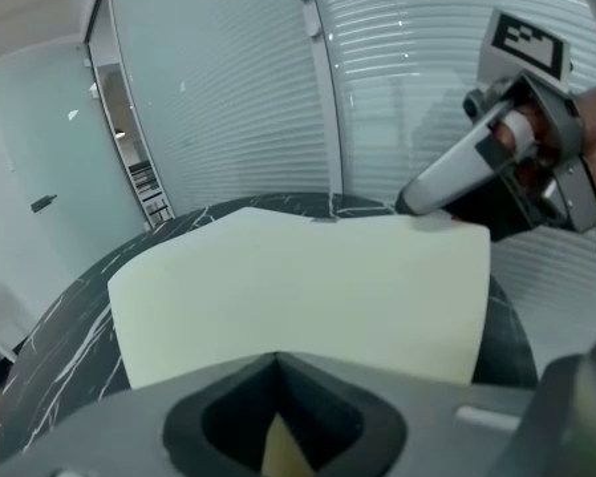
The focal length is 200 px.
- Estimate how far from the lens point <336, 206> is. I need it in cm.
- The image puts point <336, 206> at a depth of 44 cm.
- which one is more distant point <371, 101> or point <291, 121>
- Depth comparison of point <371, 101> and point <291, 121>: the farther is point <291, 121>.
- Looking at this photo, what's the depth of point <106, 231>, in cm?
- The camera is separated from point <106, 231> by 134 cm.
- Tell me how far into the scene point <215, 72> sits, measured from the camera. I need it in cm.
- The distance from the camera to point <215, 72> comes out to 51 cm.
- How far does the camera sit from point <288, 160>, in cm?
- Point <288, 160> appears at a camera distance of 57 cm.
